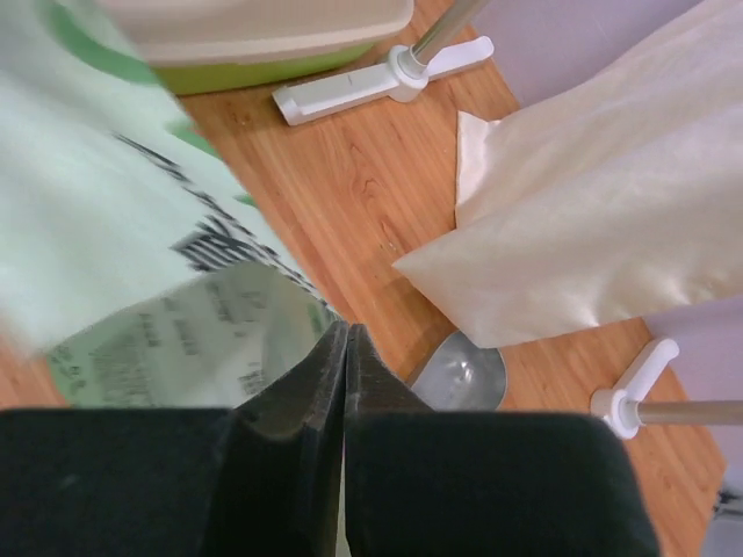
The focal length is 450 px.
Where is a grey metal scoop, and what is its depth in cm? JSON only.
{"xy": [462, 377], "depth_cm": 43.2}
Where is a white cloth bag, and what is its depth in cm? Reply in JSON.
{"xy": [599, 197], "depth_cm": 26.4}
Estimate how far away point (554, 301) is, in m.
0.325
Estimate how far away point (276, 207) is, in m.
0.392
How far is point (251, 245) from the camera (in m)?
0.161
